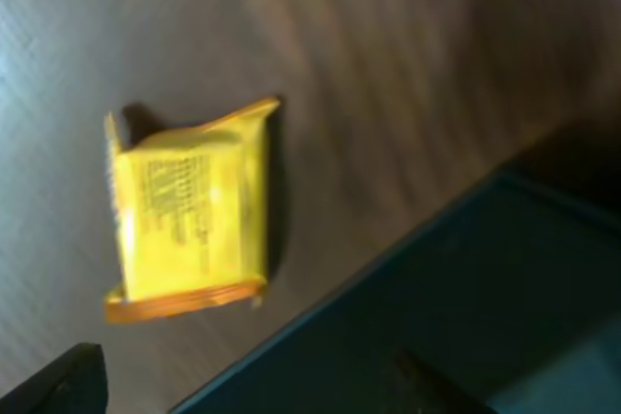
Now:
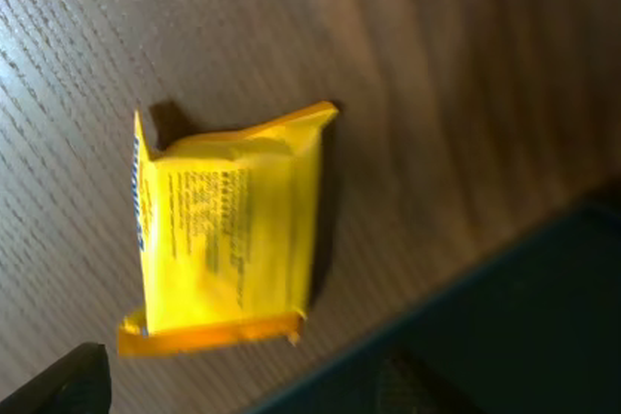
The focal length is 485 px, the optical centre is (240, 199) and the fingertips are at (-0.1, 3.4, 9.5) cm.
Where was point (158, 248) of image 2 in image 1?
[133, 227]
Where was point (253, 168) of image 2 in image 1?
[208, 154]
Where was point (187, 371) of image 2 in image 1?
[167, 337]
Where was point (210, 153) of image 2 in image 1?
[172, 144]
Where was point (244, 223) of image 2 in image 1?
[204, 201]
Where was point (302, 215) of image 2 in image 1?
[253, 193]
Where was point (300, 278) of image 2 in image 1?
[257, 247]
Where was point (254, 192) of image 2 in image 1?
[210, 174]
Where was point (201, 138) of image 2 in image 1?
[166, 134]
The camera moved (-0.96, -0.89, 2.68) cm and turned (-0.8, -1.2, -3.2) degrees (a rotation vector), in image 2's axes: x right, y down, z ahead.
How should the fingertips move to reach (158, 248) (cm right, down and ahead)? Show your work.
Same point in image 1: (133, 227)
Lens distortion: small
Corrected for the turn = (133, 227) rotated by (0.8, 1.2, 3.2) degrees = (142, 214)
Shift in y = 214 - 248 = -34 px
Pixels from centre = 214 - 199 = 15 px
Depth = (focal length * move down - pixels from centre * move ahead) / shift = (485 * (-0.89) - 15 * 2.68) / (-34) = (-431.65 - 40.2) / (-34) = -471.85 / (-34) = 13.9 cm
Right of the camera = (x - centre x) * depth / focal length = (158 - 240) * 13.9 / 485 = -2.4 cm
Down from the camera = (y - centre y) * depth / focal length = (248 - 199) * 13.9 / 485 = 1.4 cm
Offset = (right, down, depth) - fingertips = (-2.4, 1.4, 13.9) - (-0.1, 3.4, 9.5) = (-2.3, -2.0, 4.4) cm
Would closing now pinch that exact spot? no
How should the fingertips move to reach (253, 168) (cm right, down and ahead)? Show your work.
Same point in image 1: (208, 154)
Lens distortion: small
Corrected for the turn = (208, 154) rotated by (0.8, 1.2, 3.2) degrees = (221, 146)
Shift in x = 221 - 253 = -32 px
Pixels from centre = 221 - 240 = -19 px
Depth = (focal length * move right - pixels from centre * move ahead) / shift = (485 * (-0.96) - (-19) * 2.68) / (-32) = (-465.6 - (-50.92)) / (-32) = -414.68 / (-32) = 13.0 cm
Right of the camera = (x - centre x) * depth / focal length = (253 - 240) * 13.0 / 485 = 0.3 cm
Down from the camera = (y - centre y) * depth / focal length = (168 - 199) * 13.0 / 485 = -0.8 cm
Offset = (right, down, depth) - fingertips = (0.3, -0.8, 13.0) - (-0.1, 3.4, 9.5) = (0.4, -4.2, 3.5) cm
Would closing now pinch that exact spot? no
